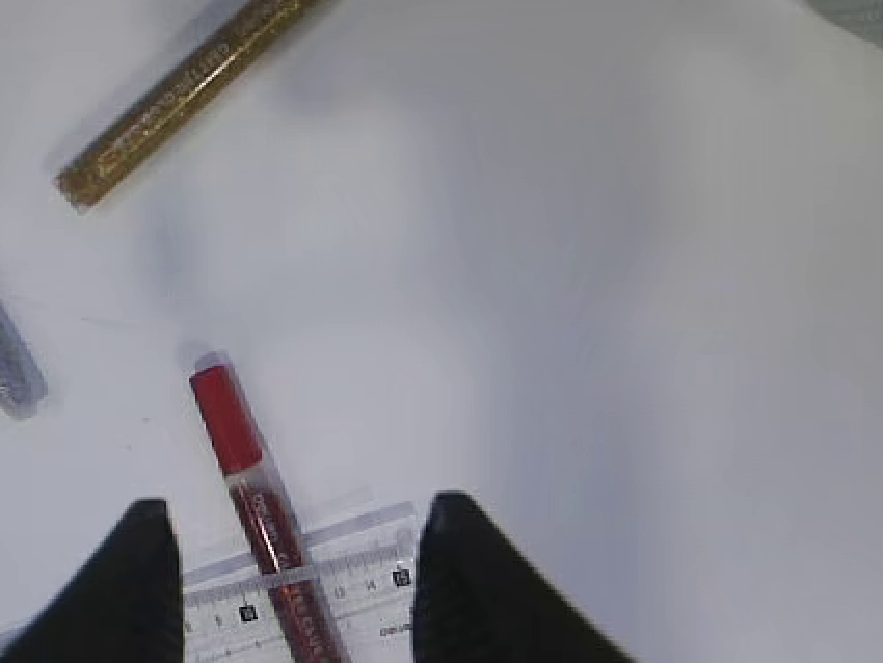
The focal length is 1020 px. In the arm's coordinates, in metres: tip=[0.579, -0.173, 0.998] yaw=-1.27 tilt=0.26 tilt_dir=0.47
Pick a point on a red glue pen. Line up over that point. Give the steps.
Red glue pen: at (256, 499)
Where the gripper would land: (308, 281)
Error right in the image ~ -0.016 m
Error up in the image ~ -0.067 m
Image right, in the arm's axes = (cos(yaw), sin(yaw)) = (cos(-1.27), sin(-1.27)) = (0.296, -0.955)
Image up, in the arm's axes = (-sin(yaw), cos(yaw)) = (0.955, 0.296)
Move = error right * image right + error up * image up = -0.016 * (0.296, -0.955) + (-0.067) * (0.955, 0.296) = (-0.069, -0.005) m
New position = tip + move = (0.579, -0.173) + (-0.069, -0.005) = (0.510, -0.178) m
Distance to move = sqrt((-0.069)**2 + (-0.005)**2) = 0.069 m
Lined up to begin with (within 0.02 m)? 0.069 >= 0.02, so no
